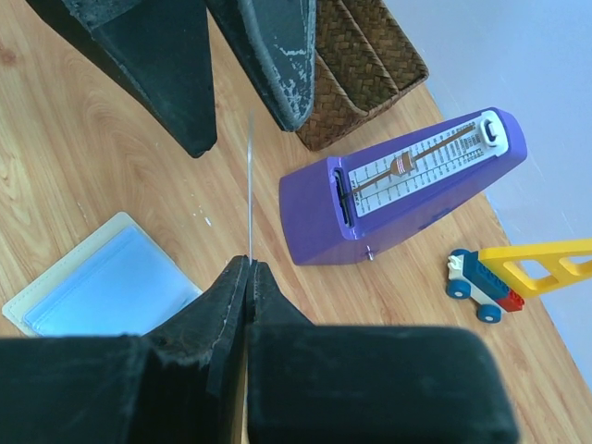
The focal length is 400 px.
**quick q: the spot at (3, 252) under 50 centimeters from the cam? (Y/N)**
Y

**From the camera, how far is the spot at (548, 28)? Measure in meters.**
I'd estimate 0.544 meters.

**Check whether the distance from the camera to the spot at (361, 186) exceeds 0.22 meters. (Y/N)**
Y

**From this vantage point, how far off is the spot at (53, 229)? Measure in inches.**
10.4 inches, roughly.

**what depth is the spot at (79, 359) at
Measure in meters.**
Approximately 0.031 meters.

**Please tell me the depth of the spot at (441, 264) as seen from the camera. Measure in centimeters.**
Approximately 53.4 centimeters.

